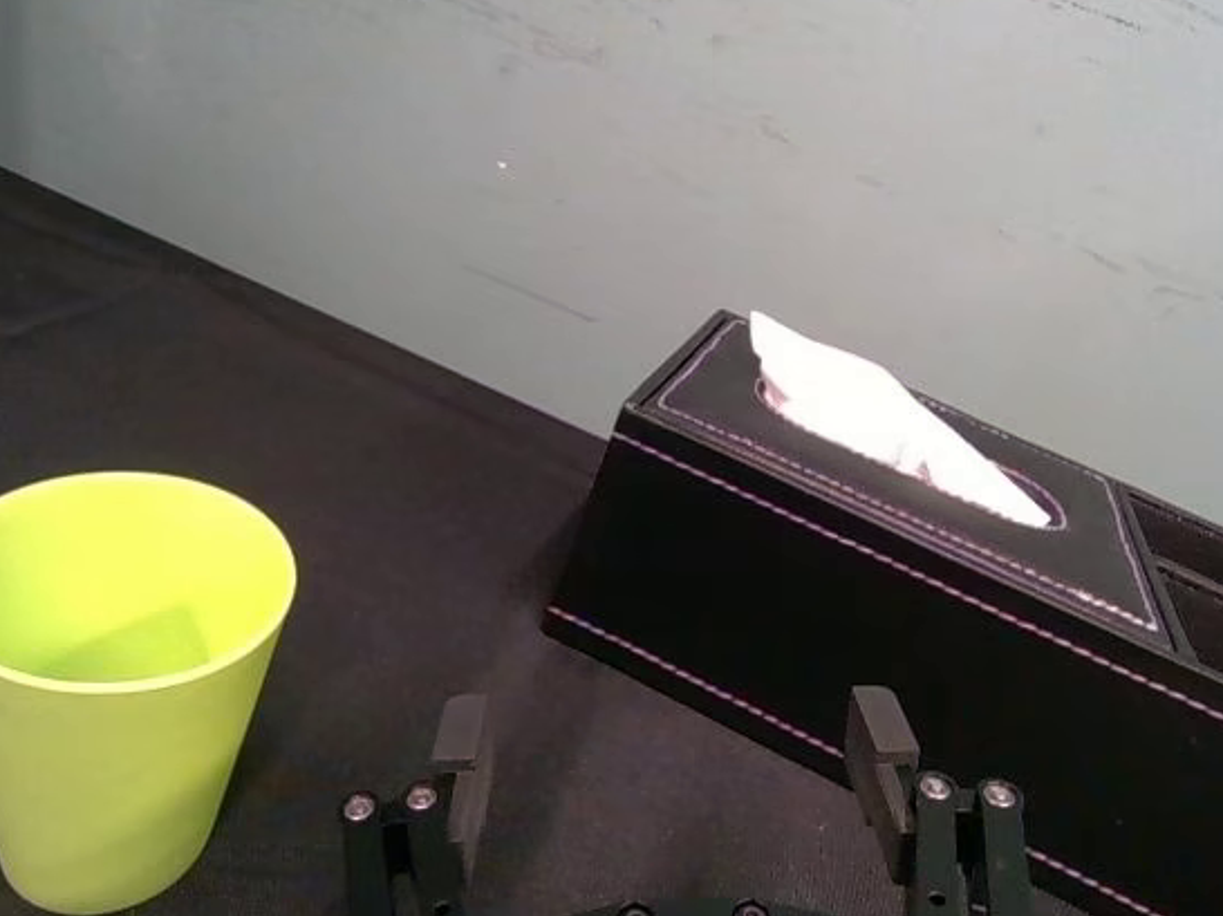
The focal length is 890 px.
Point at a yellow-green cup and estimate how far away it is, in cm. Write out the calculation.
Location: (104, 605)
Edges: (78, 476), (190, 863)
Apparent size = √((190 - 78)² + (863 - 476)²) = 403 px
Real size ≈ 9.2 cm
Depth = focal length · real size / apparent size = 890 · 9.2 / 403 = 20.3 cm
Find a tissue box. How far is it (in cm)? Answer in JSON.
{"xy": [1114, 657], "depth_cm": 24.4}
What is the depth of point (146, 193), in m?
0.811
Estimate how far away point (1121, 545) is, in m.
0.293
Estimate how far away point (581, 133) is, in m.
0.653
